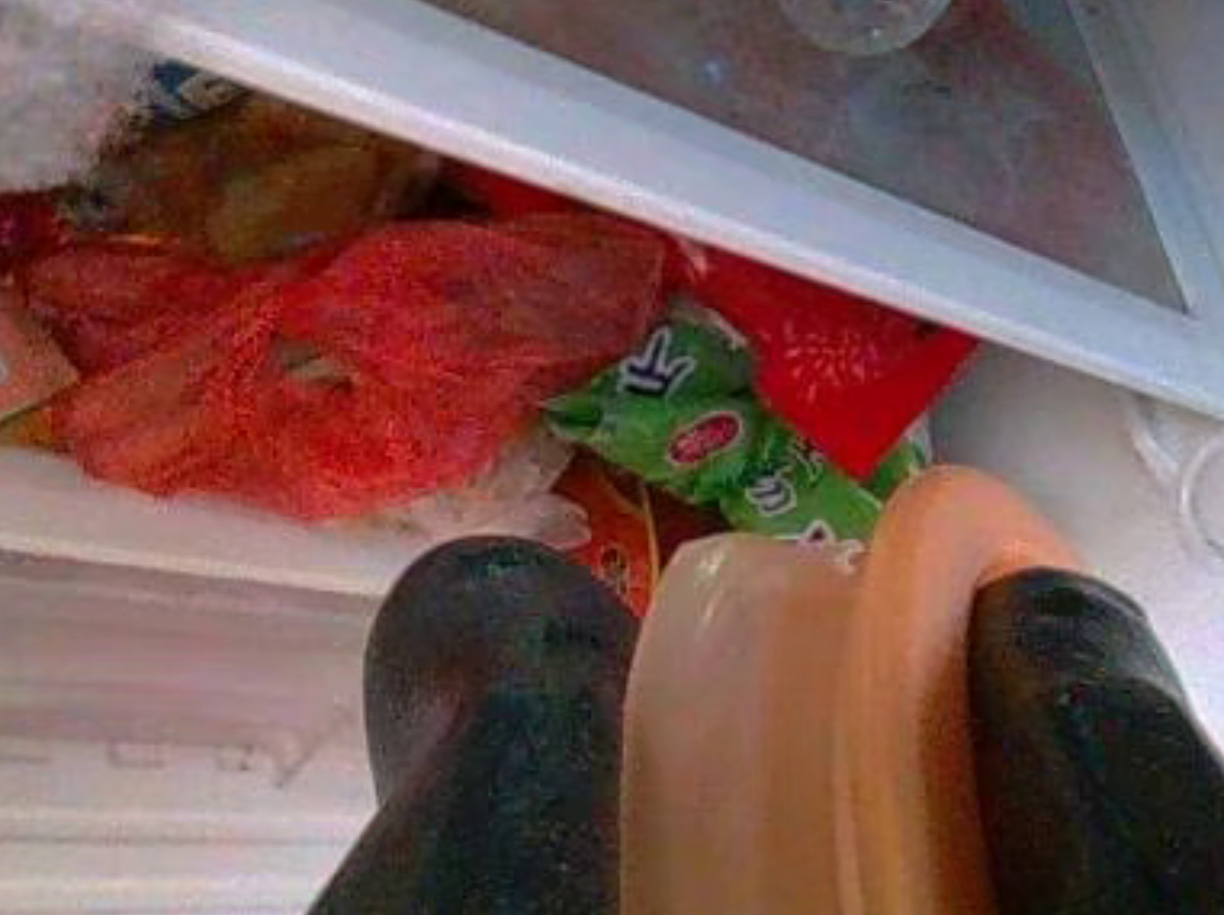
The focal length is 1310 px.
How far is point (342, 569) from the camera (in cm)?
41.1
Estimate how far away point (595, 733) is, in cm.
7.5
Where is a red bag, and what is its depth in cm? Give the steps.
Position in the image: (354, 380)
Edge pixels: (73, 390), (624, 353)
Span in pixels = √((624 − 73)² + (390 − 353)²) = 552 px
Physical span ≈ 16.0 cm
Depth = focal length × physical span / span in pixels = 1310 × 16.0 / 552 = 38.0 cm
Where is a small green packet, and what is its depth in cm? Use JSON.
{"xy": [676, 418], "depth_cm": 41.9}
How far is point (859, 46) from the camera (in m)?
0.351
